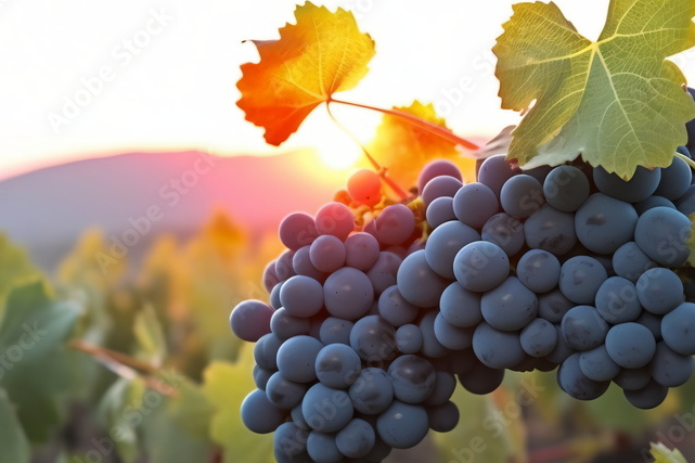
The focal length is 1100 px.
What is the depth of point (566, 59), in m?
0.278
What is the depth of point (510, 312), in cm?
27.7
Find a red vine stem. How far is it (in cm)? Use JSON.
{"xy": [414, 121], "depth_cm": 32.6}
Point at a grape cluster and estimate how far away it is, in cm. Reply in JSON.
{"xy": [468, 301], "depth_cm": 28.2}
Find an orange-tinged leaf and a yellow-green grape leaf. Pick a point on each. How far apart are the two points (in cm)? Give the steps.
Orange-tinged leaf: at (303, 68), depth ~ 31.4 cm
Yellow-green grape leaf: at (602, 78), depth ~ 27.5 cm
Gap in the image plane ~ 7.8 cm
Depth gap = 31.4 - 27.5 = 3.9 cm
Distance = sqrt(gap in the image plane**2 + depth gap**2) = sqrt(7.8**2 + 3.9**2) = 8.7 cm
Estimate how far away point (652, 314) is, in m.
0.279
